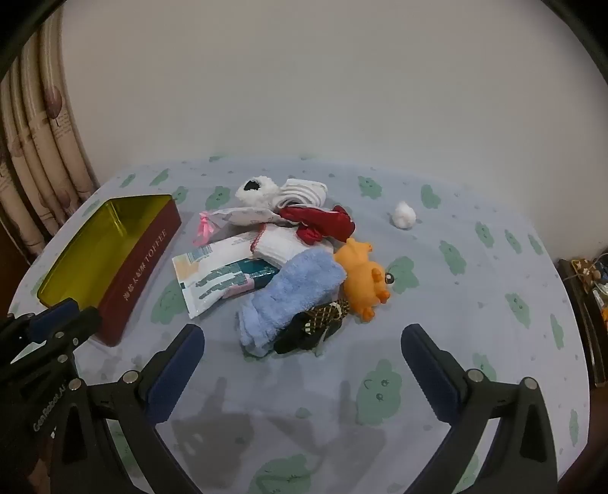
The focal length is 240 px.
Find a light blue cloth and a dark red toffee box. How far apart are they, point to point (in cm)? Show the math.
Light blue cloth: pixel (311, 275), depth ≈ 22.0 cm
Dark red toffee box: pixel (104, 268), depth ≈ 26.8 cm
Difference in the image plane ≈ 31.2 cm
Depth difference = 26.8 - 22.0 = 4.8 cm
Straight-line distance = √(difference in the image plane² + depth difference²) = √(31.2² + 4.8²) = 31.6 cm
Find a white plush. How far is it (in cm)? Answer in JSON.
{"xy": [404, 217], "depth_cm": 32.4}
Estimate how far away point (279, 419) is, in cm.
16.2
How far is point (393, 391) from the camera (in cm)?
17.5
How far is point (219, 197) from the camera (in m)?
0.373
